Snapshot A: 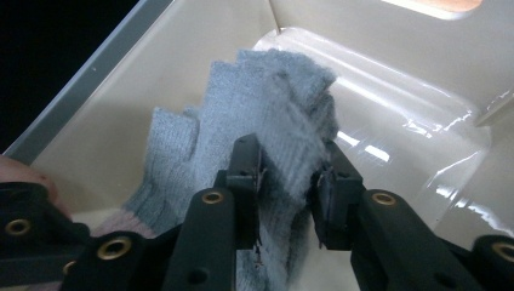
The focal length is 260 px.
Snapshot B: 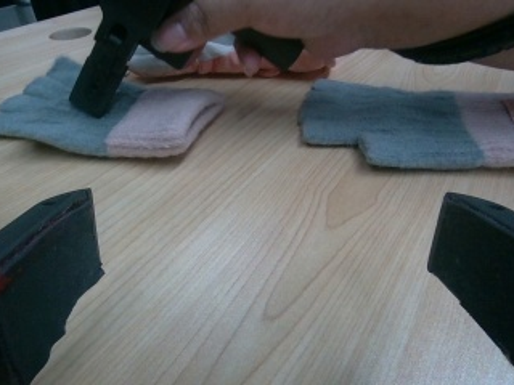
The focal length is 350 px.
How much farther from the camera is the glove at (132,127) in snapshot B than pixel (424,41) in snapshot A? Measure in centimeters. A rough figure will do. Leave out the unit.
7
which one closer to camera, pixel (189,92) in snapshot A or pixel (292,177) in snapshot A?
pixel (292,177) in snapshot A
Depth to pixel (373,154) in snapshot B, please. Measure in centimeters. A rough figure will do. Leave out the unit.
20
